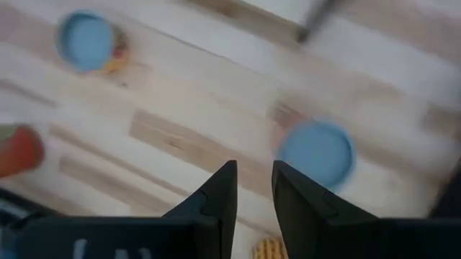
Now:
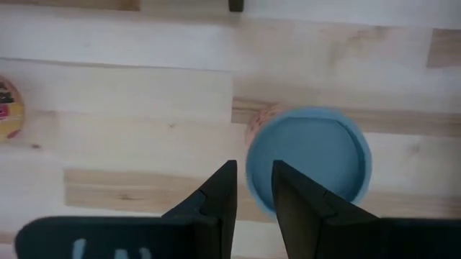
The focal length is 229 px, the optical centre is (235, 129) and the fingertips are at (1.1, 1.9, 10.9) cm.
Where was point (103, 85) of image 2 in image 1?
[187, 59]
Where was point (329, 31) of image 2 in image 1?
[356, 78]
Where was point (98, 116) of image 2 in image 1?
[175, 79]
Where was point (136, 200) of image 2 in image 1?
[178, 148]
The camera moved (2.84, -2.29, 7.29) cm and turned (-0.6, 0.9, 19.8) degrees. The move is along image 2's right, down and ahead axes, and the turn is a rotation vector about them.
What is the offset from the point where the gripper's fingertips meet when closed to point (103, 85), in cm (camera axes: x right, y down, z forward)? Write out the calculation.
In image 1: (187, 59)
Lens distortion: small
With the camera's turn undone = (187, 59) rotated by (0.6, -0.9, -19.8) degrees = (162, 77)
Shift in x = 162 - 103 = 59 px
Pixels from centre = 162 - 235 = -73 px
Depth = (focal length * move right - pixels from centre * move ahead) / shift = (229 * 2.84 - (-73) * 7.29) / 59 = (650.36 - (-532.17)) / 59 = 1182.53 / 59 = 20.0 cm
Right of the camera = (x - centre x) * depth / focal length = (103 - 235) * 20.0 / 229 = -11.5 cm
Down from the camera = (y - centre y) * depth / focal length = (85 - 129) * 20.0 / 229 = -3.8 cm
Offset = (right, down, depth) - fingertips = (-11.5, -3.8, 20.0) - (1.1, 1.9, 10.9) = (-12.6, -5.7, 9.1) cm
Between the fingers? no
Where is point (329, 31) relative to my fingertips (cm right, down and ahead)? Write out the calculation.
In image 1: (356, 78)
Lens distortion: small
With the camera's turn undone = (356, 78) rotated by (0.6, -0.9, -19.8) degrees = (327, 39)
Shift in y = 39 - 31 = 8 px, too small to triangulate
Depth by eye: about 18.9 cm
Right of the camera = (x - centre x) * depth / focal length = (329 - 235) * 18.9 / 229 = 7.8 cm
Down from the camera = (y - centre y) * depth / focal length = (31 - 129) * 18.9 / 229 = -8.1 cm
Offset = (right, down, depth) - fingertips = (7.8, -8.1, 18.9) - (1.1, 1.9, 10.9) = (6.7, -10.0, 8.0) cm
Between the fingers? no
